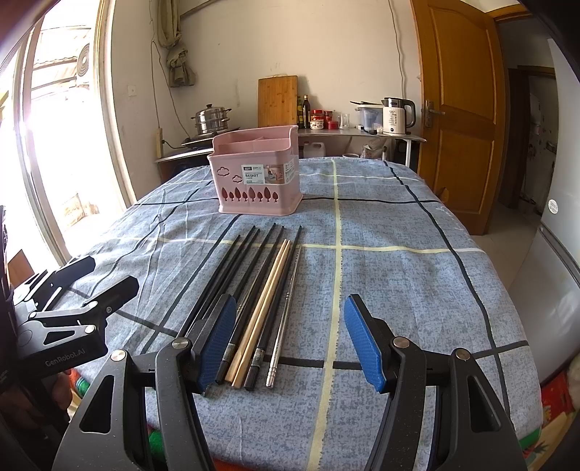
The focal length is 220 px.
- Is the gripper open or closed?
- It's open.
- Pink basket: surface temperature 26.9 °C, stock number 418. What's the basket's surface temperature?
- 26.9 °C
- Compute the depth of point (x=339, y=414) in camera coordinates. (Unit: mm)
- The camera is 118 millimetres from point (x=339, y=414).
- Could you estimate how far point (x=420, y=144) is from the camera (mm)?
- It's 1169 millimetres away.
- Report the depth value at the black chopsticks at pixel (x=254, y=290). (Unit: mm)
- Its depth is about 230 millimetres.
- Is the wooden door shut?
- No, it's open.
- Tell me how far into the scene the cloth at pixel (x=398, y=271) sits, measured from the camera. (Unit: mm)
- 235 millimetres or so.
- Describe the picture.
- A black gripper with blue pads reaches over a table with a grey checked cover, where dark and light sticks lie near a pink basket, with a counter and a wooden door behind.
